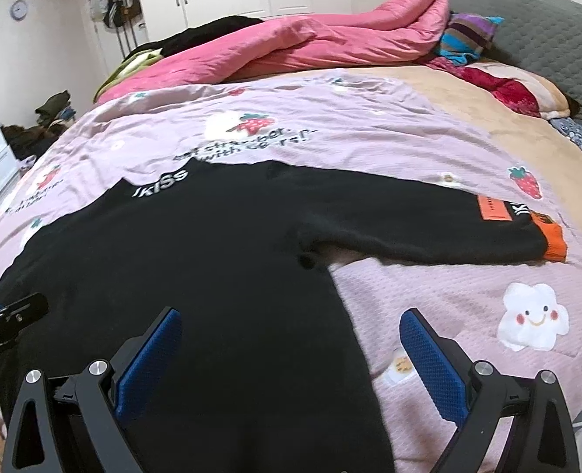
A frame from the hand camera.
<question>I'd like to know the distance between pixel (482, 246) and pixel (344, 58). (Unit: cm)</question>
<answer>91.2 cm.</answer>
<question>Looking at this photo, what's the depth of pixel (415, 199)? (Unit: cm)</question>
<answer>29.3 cm.</answer>
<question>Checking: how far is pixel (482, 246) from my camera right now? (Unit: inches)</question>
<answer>9.0 in.</answer>
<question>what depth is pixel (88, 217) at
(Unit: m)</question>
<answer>0.333 m.</answer>
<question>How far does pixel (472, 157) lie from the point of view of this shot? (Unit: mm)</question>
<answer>340 mm.</answer>
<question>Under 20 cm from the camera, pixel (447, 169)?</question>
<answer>No.</answer>
